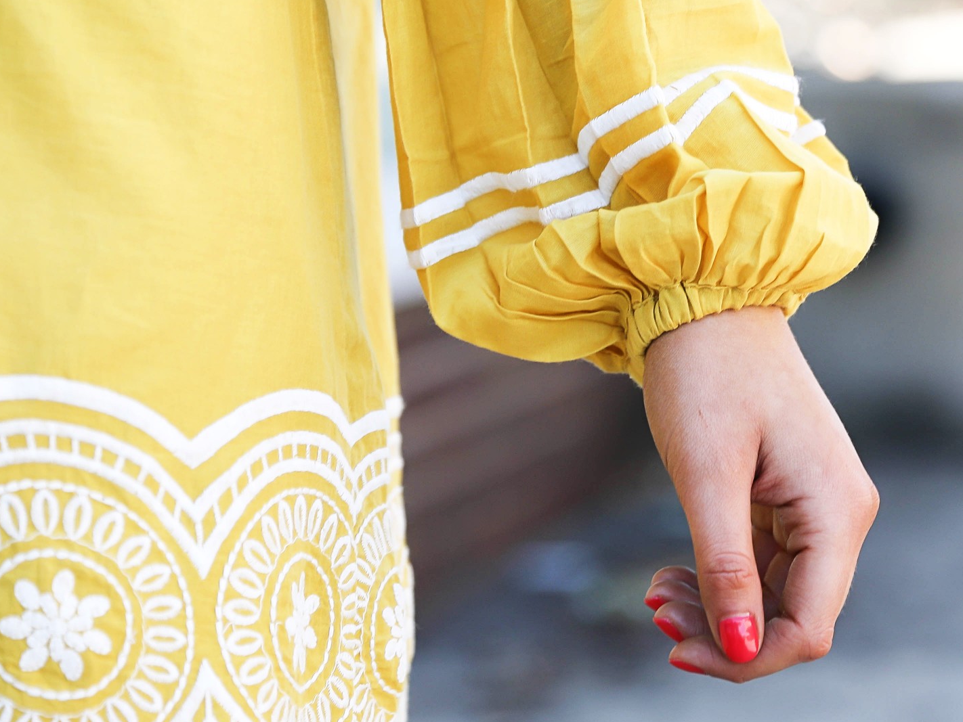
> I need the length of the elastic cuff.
2.6 inches or so.
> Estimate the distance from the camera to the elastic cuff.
43.9 inches from the camera.
